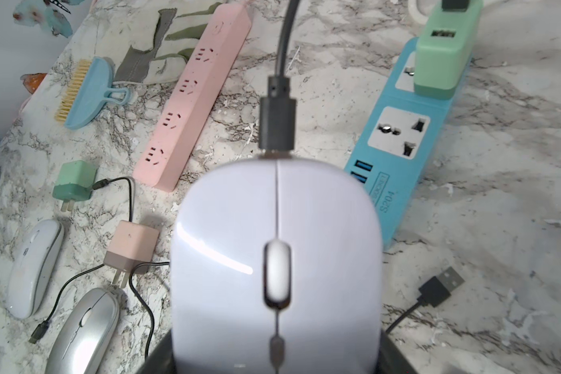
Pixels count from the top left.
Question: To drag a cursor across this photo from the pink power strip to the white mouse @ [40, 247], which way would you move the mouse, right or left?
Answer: left

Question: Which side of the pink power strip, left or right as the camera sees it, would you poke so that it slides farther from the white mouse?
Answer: left

